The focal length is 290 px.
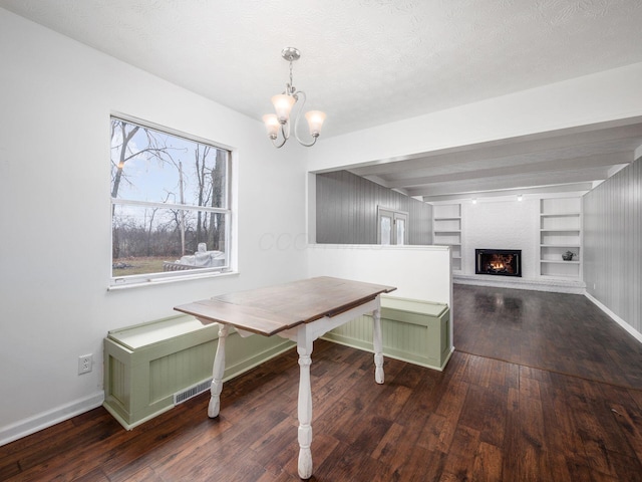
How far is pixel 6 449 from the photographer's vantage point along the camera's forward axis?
166 centimetres

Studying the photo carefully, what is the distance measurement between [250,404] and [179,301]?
1.08m

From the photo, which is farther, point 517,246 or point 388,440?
point 517,246

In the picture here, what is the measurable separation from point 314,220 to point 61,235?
2674 millimetres

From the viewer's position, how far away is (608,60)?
2088 millimetres

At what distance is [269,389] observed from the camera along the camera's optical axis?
233 centimetres

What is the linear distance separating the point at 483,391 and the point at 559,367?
106 centimetres

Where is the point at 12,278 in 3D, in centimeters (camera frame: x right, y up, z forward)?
(-187, -23, 174)

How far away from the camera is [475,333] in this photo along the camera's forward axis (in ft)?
12.0

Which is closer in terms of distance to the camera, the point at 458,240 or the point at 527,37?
the point at 527,37

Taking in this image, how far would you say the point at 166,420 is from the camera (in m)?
1.93

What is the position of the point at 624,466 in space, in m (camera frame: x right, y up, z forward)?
(1.63, -1.21, 1.54)

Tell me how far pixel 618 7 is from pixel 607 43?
38cm

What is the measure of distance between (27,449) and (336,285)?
2.16 meters

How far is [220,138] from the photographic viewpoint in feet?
9.33

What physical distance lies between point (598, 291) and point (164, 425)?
23.0 ft

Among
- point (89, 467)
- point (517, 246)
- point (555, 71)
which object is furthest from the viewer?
point (517, 246)

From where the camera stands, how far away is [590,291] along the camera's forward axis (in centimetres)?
589

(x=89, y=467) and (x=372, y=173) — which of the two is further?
(x=372, y=173)

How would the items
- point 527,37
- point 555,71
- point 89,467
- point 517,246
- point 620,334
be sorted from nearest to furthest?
point 89,467, point 527,37, point 555,71, point 620,334, point 517,246

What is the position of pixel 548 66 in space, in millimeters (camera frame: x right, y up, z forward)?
(1707, 1308, 2162)

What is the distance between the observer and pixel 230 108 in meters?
2.93

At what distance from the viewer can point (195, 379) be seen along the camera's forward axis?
223 centimetres
